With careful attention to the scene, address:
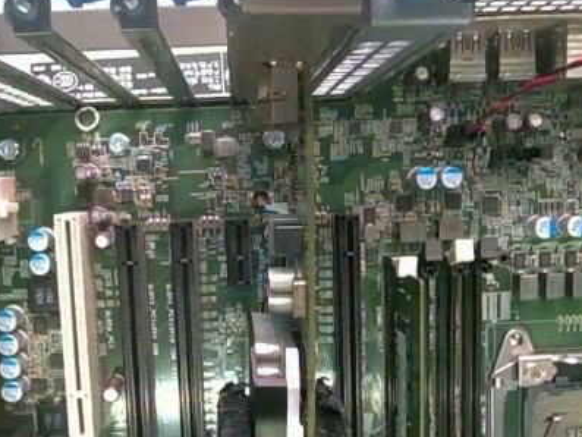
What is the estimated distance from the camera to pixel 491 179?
9.00 inches

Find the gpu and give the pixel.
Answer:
[276, 417]

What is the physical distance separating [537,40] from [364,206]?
0.085 meters

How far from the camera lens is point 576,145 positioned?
0.231 meters

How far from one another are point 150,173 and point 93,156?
0.89 inches

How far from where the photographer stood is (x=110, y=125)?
8.44 inches

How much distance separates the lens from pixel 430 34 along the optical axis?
0.122 meters

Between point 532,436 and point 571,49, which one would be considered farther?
point 532,436

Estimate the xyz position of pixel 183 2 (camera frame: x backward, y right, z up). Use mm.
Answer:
(-105, -20, 40)

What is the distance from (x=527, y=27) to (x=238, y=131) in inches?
4.16

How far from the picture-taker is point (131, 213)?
21.7cm

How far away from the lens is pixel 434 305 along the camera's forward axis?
22.7 cm

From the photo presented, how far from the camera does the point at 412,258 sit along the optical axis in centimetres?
20.8

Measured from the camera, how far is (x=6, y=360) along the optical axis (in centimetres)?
20.7

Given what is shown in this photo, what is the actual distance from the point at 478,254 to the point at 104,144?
0.472ft

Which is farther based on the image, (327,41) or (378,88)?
(378,88)

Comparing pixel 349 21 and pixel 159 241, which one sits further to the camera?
pixel 159 241

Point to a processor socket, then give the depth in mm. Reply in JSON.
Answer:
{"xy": [581, 424], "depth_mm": 237}

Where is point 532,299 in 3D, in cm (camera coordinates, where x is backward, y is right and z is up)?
(-23.0, 9.4, -3.2)
